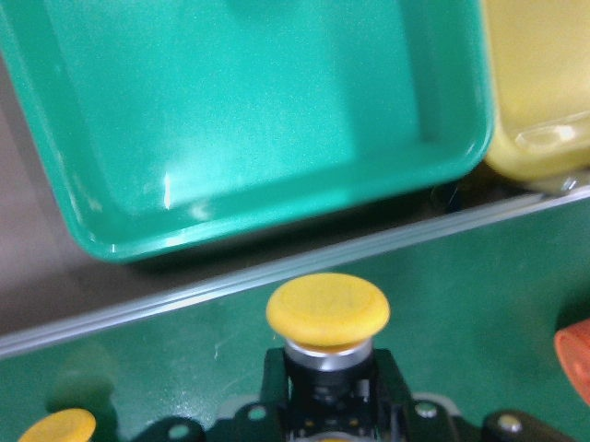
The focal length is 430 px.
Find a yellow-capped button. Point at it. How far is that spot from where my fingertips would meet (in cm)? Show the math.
Where the fingertips would meet: at (328, 375), depth ~ 16.0 cm
Yellow-capped button: at (324, 310), depth ~ 14.0 cm
Forward = object depth - fingertip depth = 14.0 - 16.0 = -2.0 cm
Right of the fingertips ~ -0.3 cm
Down from the fingertips ~ -2.8 cm
Distance = sqrt(forward**2 + right**2 + down**2) = sqrt((-2.0)**2 + (-0.3)**2 + (-2.8)**2) = 3.5 cm
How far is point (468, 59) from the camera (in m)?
0.23
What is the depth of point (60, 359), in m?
0.22
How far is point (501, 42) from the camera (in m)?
0.26
